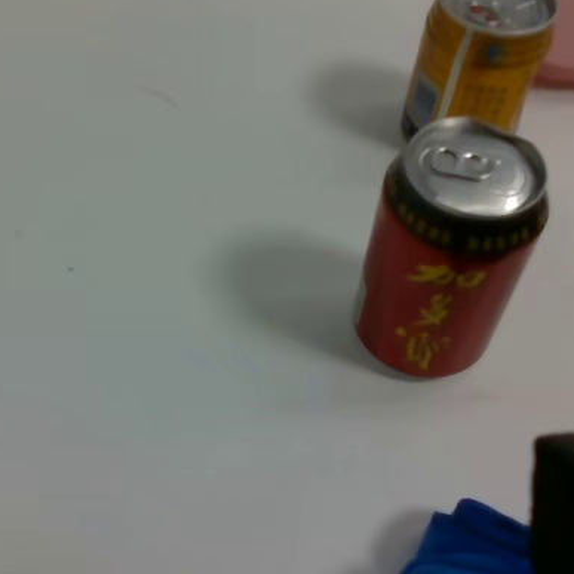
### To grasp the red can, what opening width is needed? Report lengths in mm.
63

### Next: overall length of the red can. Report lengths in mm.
126

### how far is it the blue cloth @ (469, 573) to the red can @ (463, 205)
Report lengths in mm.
143

